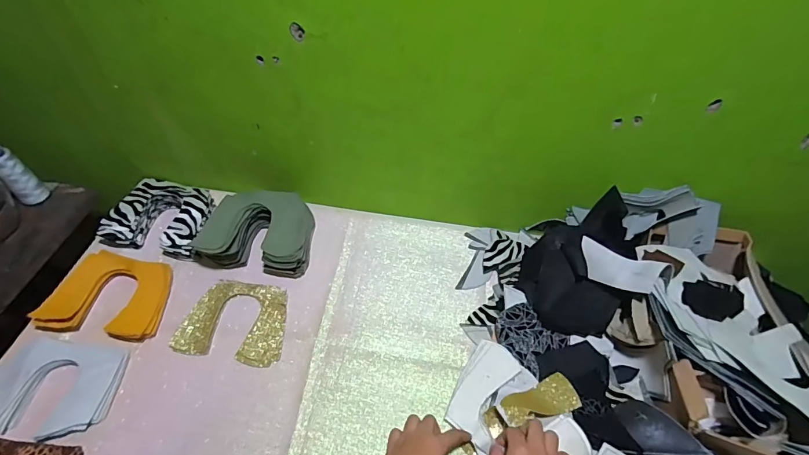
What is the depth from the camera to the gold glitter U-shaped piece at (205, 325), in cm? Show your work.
Edges: (171, 336), (280, 356)
True size across the line of sight ≈ 17.2 cm
Size in the image = √((280 - 171)² + (356 - 336)²) = 111 px
Focal length ≈ 400 px
Distance = focal length · true size / size in the image = 400 · 17.2 / 111 = 62.0 cm
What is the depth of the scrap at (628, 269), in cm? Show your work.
Edges: (582, 237), (669, 265)
True size across the line of sight ≈ 12.9 cm
Size in the image = √((669 - 582)² + (265 - 237)²) = 91 px
Distance = focal length · true size / size in the image = 400 · 12.9 / 91 = 56.7 cm
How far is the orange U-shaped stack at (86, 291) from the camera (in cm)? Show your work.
Edges: (29, 314), (157, 331)
True size across the line of sight ≈ 19.8 cm
Size in the image = √((157 - 29)² + (331 - 314)²) = 129 px
Distance = focal length · true size / size in the image = 400 · 19.8 / 129 = 61.4 cm
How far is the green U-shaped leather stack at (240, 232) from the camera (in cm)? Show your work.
Edges: (190, 243), (311, 243)
True size across the line of sight ≈ 20.7 cm
Size in the image = 311 - 190 = 121 px
Distance = focal length · true size / size in the image = 400 · 20.7 / 121 = 68.4 cm
